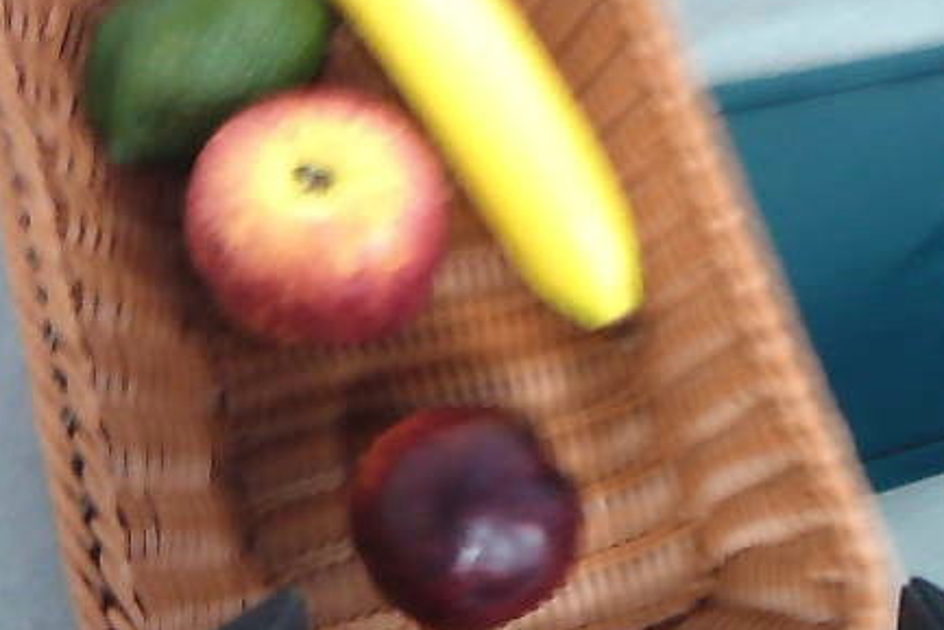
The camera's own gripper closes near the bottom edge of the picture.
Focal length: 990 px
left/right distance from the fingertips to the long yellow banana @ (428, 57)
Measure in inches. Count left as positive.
2.1
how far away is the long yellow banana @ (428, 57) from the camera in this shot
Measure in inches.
11.3
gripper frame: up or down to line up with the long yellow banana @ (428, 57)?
up
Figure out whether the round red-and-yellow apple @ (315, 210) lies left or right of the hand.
left
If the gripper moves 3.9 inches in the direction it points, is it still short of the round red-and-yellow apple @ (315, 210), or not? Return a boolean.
true
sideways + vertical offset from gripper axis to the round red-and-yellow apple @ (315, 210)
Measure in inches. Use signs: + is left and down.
[3.0, -0.9]
